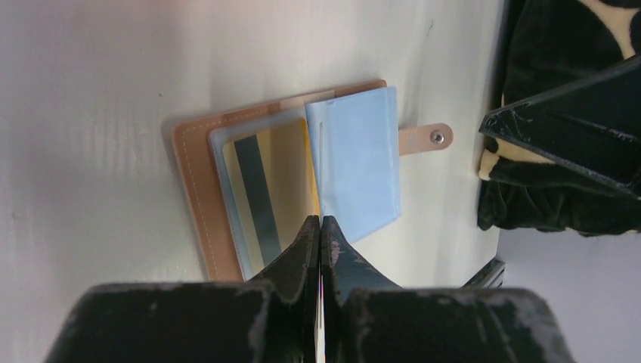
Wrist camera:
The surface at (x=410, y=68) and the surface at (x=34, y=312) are 27 cm apart.
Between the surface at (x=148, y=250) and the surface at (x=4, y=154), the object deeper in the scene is the surface at (x=148, y=250).
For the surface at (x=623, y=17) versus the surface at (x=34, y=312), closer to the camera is the surface at (x=34, y=312).
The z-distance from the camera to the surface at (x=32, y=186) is 10 cm.
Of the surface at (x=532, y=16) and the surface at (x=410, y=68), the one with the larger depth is the surface at (x=532, y=16).
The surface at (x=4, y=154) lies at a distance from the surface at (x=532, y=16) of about 49 cm.
